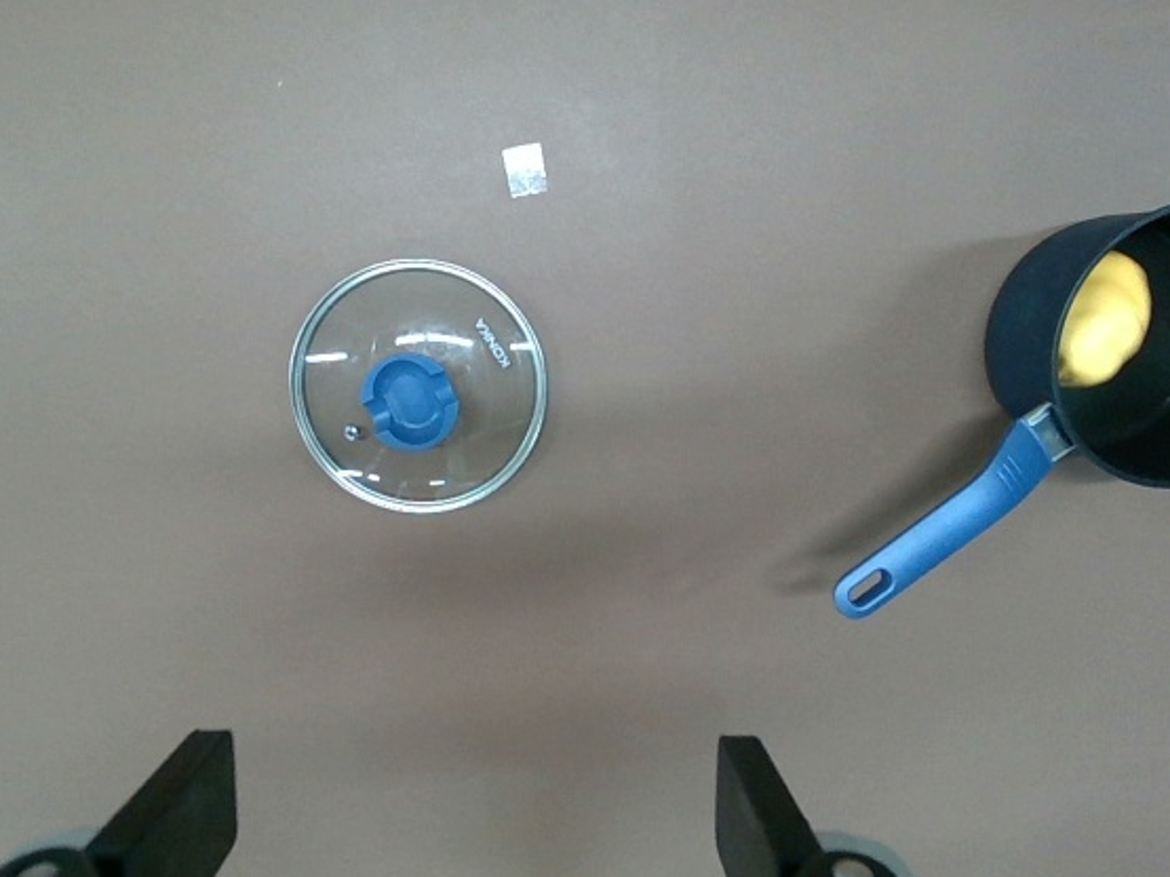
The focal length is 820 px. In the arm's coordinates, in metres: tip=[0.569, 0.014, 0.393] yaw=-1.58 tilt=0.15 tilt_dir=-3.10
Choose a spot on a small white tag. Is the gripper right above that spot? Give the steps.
Small white tag: pixel (528, 178)
Spot straight below the gripper: (510, 394)
Error right in the image ≈ 0.015 m
Error up in the image ≈ 0.140 m
Image right, in the arm's axes = (cos(yaw), sin(yaw)) = (cos(-1.58), sin(-1.58)) = (-0.009, -1.000)
Image up, in the arm's axes = (-sin(yaw), cos(yaw)) = (1.000, -0.009)
Move = error right × image right + error up × image up = 0.015 × (-0.009, -1.000) + 0.140 × (1.000, -0.009) = (0.140, -0.016) m
New position = tip + move = (0.569, 0.014) + (0.140, -0.016) = (0.709, -0.002) m
Distance to move = √(0.140² + (-0.016)²) = 0.141 m
Lined up (within 0.02 m)? 0.141 ≥ 0.02, so no
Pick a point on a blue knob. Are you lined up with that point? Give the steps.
Blue knob: pixel (410, 399)
Spot straight below the gripper: (510, 394)
Error right in the image ≈ -0.060 m
Error up in the image ≈ 0.008 m
Image right, in the arm's axes = (cos(yaw), sin(yaw)) = (cos(-1.58), sin(-1.58)) = (-0.009, -1.000)
Image up, in the arm's axes = (-sin(yaw), cos(yaw)) = (1.000, -0.009)
Move = error right × image right + error up × image up = -0.060 × (-0.009, -1.000) + 0.008 × (1.000, -0.009) = (0.009, 0.060) m
New position = tip + move = (0.569, 0.014) + (0.009, 0.060) = (0.578, 0.074) m
Distance to move = √(0.009² + 0.060²) = 0.061 m
Lined up (within 0.02 m)? 0.061 ≥ 0.02, so no
